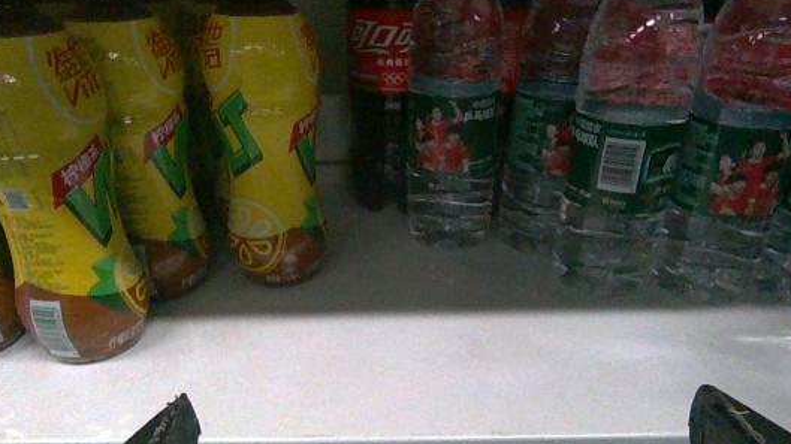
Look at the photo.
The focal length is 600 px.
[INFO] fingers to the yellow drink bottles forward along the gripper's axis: 18.8 cm.
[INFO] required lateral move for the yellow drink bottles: Left.
